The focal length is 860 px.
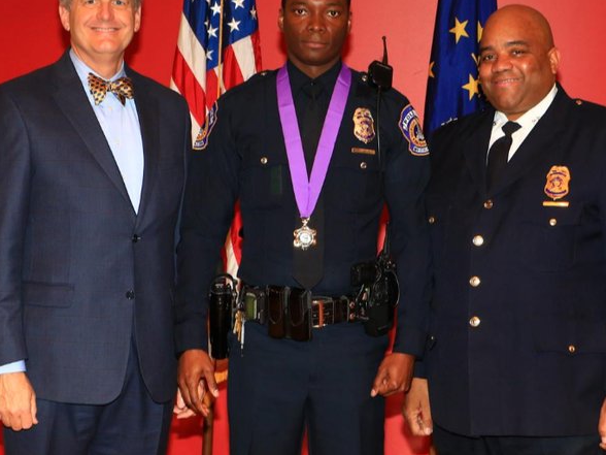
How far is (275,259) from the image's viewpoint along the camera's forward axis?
287 cm

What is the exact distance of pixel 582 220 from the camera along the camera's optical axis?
2593 mm

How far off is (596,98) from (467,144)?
1.62 m

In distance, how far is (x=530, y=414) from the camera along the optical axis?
260 centimetres

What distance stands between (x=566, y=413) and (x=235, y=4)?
2.29 m

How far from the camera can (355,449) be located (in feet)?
9.22

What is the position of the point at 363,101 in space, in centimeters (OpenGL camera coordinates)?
(21, 44, -296)

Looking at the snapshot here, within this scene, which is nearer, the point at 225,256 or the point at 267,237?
the point at 267,237

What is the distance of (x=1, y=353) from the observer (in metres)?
2.43

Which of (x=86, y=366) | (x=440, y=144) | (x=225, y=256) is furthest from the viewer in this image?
(x=225, y=256)

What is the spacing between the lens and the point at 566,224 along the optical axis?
259 cm

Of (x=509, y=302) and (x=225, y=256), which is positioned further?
(x=225, y=256)

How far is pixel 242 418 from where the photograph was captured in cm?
285

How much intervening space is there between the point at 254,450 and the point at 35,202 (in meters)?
1.06

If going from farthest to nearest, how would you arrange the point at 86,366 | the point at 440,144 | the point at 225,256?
the point at 225,256 > the point at 440,144 > the point at 86,366

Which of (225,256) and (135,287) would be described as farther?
(225,256)

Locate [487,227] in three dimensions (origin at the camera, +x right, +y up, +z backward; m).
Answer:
(0.58, 0.00, -2.66)

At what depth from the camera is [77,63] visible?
2.68 meters

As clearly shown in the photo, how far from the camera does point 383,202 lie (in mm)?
2994

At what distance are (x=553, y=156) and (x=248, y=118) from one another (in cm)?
103

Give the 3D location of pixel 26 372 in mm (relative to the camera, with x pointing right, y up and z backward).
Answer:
(-803, -421, -2530)

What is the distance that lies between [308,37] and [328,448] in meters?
1.35

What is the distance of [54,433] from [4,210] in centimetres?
67
